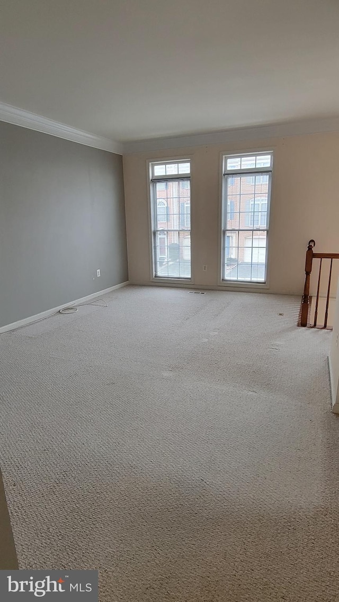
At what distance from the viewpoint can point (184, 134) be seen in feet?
17.2

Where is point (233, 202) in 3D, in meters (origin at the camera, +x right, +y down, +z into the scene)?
(1.05, -1.62, 5.48)

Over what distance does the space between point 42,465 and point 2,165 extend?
3.33m

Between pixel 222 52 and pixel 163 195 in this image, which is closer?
pixel 222 52

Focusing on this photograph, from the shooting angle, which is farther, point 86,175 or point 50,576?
point 86,175

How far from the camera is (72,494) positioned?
160 cm

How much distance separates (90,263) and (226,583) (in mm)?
4735

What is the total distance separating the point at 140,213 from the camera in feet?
20.1

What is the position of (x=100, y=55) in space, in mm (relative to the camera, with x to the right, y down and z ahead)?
(-537, -1911, 2590)

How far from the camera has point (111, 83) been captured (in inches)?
123

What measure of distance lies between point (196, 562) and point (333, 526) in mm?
607

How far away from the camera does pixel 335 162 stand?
473cm

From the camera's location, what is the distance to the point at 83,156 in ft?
16.5

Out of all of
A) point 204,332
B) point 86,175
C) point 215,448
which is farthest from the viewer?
point 86,175

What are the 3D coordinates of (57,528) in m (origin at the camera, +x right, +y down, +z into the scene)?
(-0.48, 0.98, 1.43)

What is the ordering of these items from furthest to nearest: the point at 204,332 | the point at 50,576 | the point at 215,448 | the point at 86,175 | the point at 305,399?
the point at 86,175, the point at 204,332, the point at 305,399, the point at 215,448, the point at 50,576

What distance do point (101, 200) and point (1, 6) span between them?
355 centimetres

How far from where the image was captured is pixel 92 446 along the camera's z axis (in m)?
1.94

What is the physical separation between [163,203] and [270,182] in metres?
1.87

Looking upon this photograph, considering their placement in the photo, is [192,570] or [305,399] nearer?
[192,570]

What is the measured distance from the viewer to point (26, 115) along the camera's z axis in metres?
3.91

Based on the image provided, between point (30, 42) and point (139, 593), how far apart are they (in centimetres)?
325

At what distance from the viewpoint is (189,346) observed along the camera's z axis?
11.1ft
